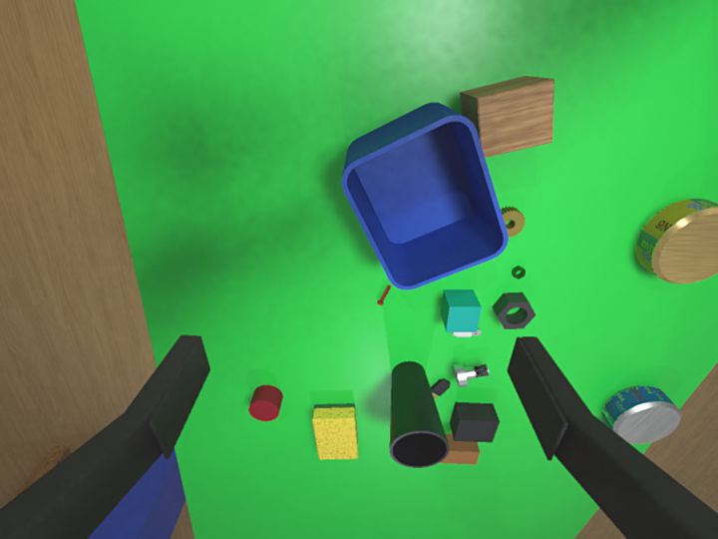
From this vantage point, how far off is the gear at pixel column 514, row 219?
Answer:
0.370 m.
Work out how far the bolt at pixel column 384, row 295 is from the cup at pixel column 415, row 418.
Answer:
0.138 m.
From where this photo was taken, how far away is the cup at pixel column 415, row 418?
Answer:
0.397 m.
Find the depth of the surface at column 525, row 70.
Answer:
0.315 m.
Which one's nearer, the nut at pixel column 518, row 274 or the surface at column 605, row 51?
Answer:
The surface at column 605, row 51.
How far into the scene is the cube at pixel column 460, row 310, counting from the camera?
Answer:
0.400 m.
Find the distance between the bolt at pixel column 384, row 295 and the camera.
Answer:
0.426 m.
